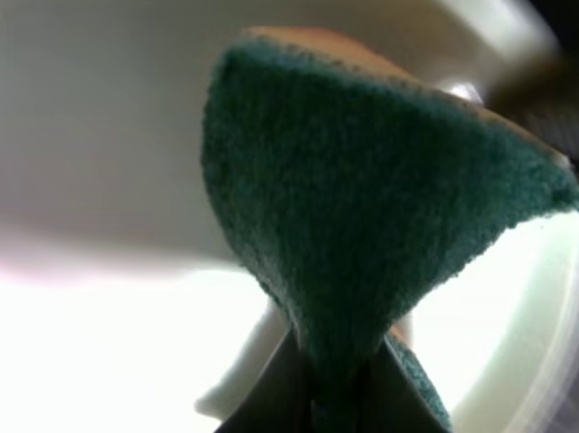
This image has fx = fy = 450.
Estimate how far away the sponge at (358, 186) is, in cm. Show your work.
Real span ≈ 5.0 cm
Edges: (234, 41), (440, 282)
Span in pixels = √((440 − 234)² + (282 − 41)²) = 317 px
Depth = focal length × real span ÷ span in pixels = 450 × 5.0 ÷ 317 = 7.1 cm
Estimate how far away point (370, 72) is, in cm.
6.7
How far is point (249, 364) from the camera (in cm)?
12.1
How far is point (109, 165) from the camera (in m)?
0.095
